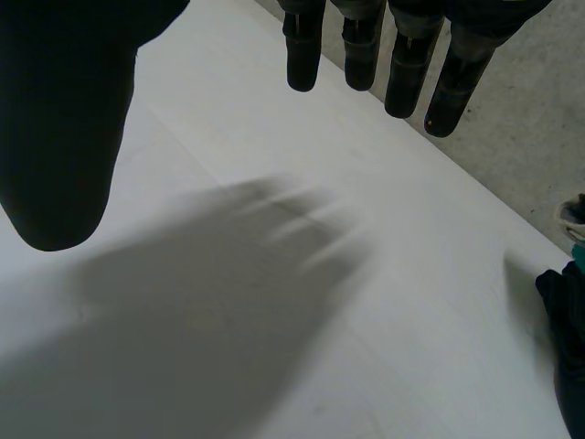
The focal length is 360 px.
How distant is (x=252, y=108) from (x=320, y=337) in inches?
8.51

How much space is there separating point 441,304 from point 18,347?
0.228m

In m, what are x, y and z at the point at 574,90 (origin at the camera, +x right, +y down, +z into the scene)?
(0.421, -0.187, 0.527)

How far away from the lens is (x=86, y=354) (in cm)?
10.8

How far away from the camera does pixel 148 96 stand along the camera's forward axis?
9.35 inches

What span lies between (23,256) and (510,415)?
24.2 centimetres

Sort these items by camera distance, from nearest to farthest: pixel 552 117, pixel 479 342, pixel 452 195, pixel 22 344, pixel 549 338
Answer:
pixel 22 344, pixel 479 342, pixel 549 338, pixel 452 195, pixel 552 117

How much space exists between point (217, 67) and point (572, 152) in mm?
543

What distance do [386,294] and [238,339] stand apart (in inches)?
4.25

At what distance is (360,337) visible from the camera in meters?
0.178

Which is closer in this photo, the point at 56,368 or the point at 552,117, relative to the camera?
the point at 56,368

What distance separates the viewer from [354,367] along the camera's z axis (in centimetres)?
16.2

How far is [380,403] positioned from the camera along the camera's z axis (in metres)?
0.154

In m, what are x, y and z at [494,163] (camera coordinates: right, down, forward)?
(0.347, -0.090, 0.606)

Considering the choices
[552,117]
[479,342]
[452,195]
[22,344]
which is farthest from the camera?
[552,117]

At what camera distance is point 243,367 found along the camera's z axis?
13.3 cm

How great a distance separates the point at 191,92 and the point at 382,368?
229mm

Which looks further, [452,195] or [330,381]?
[452,195]

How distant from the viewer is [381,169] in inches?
14.70

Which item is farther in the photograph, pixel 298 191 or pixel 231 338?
pixel 298 191

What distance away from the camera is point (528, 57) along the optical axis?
0.547m

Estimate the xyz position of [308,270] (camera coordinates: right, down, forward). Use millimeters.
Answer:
(10, 29, 194)

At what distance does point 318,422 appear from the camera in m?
0.132
